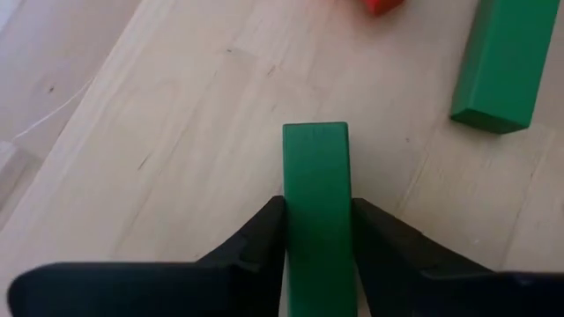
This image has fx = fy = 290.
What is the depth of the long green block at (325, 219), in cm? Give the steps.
Real span ≈ 2.0 cm
Edge pixels: (288, 221), (349, 219)
Apparent span = √((349 − 288)² + (221 − 219)²) = 61 px
Distance = focal length × real span / apparent span = 290 × 2.0 / 61 = 9.5 cm
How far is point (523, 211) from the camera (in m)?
0.11
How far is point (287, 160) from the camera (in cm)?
9.4
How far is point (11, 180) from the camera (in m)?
0.12
